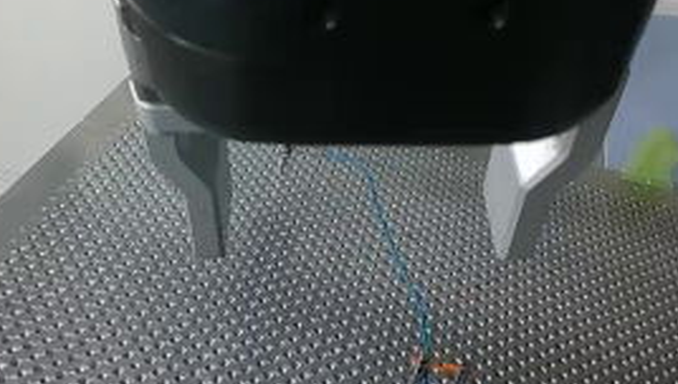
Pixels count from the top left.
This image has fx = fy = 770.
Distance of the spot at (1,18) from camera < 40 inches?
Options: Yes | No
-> No
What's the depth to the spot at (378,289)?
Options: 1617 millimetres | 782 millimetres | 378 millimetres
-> 782 millimetres
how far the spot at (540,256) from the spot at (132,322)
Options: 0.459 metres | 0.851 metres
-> 0.459 metres
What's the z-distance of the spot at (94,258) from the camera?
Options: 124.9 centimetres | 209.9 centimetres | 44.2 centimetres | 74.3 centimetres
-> 74.3 centimetres
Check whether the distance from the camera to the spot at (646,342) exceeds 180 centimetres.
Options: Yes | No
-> No
